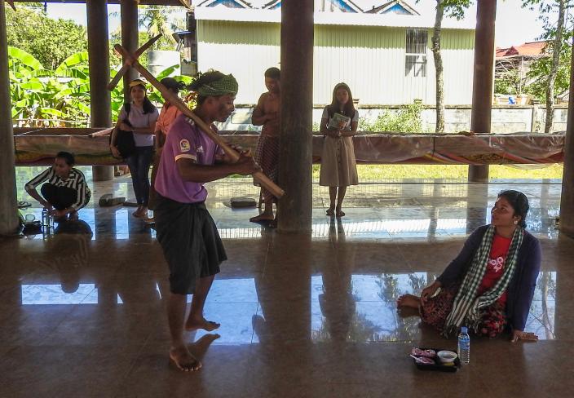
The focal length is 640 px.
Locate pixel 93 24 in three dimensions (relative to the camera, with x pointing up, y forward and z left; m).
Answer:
(2.88, 10.63, 3.20)

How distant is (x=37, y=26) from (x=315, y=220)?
22904 mm

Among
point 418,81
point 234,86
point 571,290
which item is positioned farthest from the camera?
point 418,81

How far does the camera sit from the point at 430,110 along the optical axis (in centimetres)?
2083

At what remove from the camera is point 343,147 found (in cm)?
765

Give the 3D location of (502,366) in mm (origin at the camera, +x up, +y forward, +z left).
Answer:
(-940, 3607, -1210)

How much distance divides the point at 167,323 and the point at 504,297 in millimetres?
2189

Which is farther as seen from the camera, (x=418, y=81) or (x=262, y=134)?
(x=418, y=81)

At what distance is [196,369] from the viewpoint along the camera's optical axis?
3555mm

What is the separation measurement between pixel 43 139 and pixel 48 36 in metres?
19.2

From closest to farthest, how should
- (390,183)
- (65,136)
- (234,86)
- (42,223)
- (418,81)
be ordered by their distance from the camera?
(234,86)
(42,223)
(65,136)
(390,183)
(418,81)

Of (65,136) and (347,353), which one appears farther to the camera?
(65,136)

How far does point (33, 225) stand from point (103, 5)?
5.11m

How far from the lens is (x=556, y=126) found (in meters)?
19.9

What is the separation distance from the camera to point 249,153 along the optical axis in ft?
11.5

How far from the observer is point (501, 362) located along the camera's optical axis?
3660mm

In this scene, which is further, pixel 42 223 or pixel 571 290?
pixel 42 223

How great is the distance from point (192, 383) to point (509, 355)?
1.84 metres

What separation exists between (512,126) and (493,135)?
35.5ft

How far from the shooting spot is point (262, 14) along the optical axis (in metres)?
20.2

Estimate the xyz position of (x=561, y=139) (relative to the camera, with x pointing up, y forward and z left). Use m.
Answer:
(0.90, 9.61, -4.10)

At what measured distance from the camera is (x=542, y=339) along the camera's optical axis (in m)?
4.00

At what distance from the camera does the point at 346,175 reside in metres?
7.65
